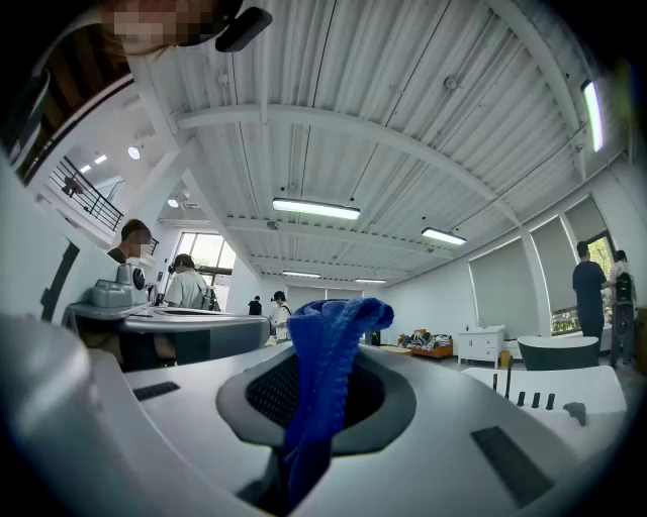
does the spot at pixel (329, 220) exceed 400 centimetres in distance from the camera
no
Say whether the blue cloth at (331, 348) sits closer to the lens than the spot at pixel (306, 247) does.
yes
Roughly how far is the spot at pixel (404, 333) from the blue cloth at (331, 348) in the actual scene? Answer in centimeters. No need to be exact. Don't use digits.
six hundred thirteen centimetres
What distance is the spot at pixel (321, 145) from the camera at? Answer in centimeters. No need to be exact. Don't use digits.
one hundred forty-seven centimetres
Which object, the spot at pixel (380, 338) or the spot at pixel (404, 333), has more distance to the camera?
the spot at pixel (380, 338)
